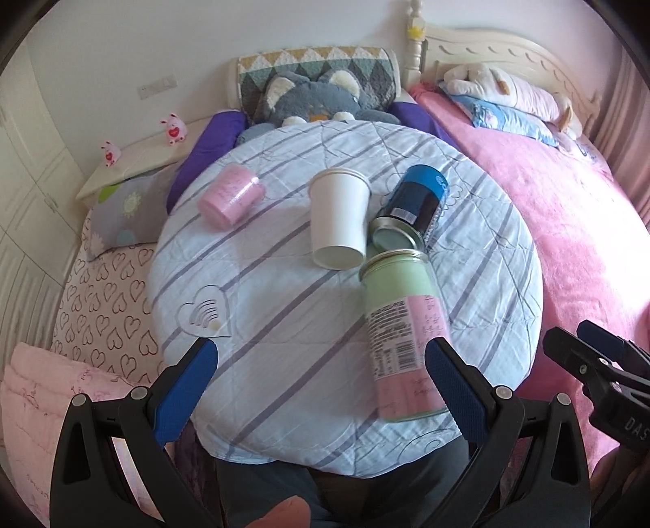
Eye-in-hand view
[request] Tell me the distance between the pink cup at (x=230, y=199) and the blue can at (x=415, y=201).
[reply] It's about 20.3cm.
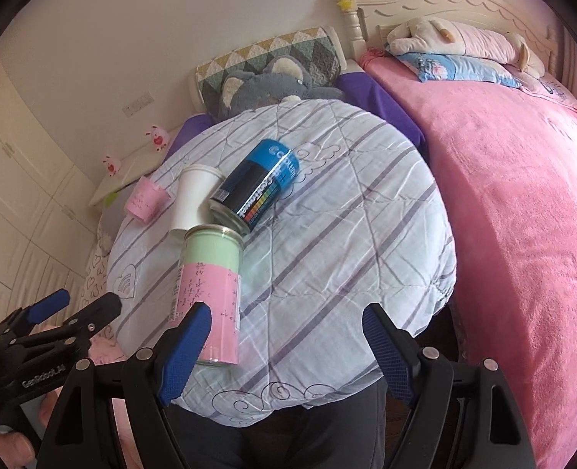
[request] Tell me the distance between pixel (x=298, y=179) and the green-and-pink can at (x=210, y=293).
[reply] It's about 18.8cm.
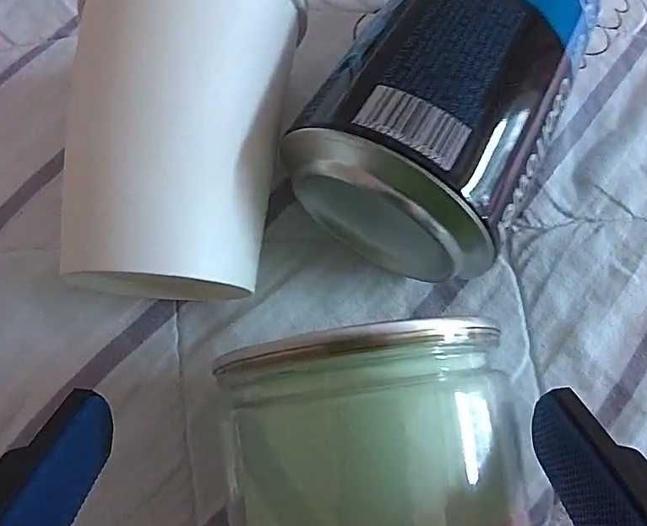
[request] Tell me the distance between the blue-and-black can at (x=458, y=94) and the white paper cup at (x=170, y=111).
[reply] It's about 6.7cm.
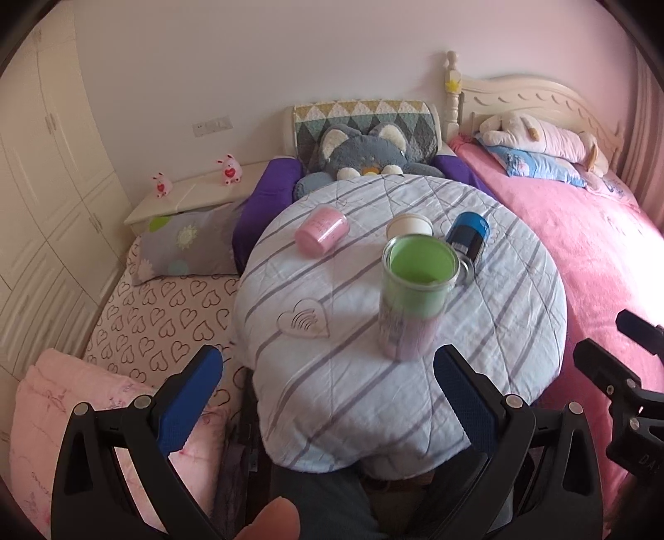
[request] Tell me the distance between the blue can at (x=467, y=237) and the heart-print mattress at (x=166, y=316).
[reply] It's about 105.4cm.
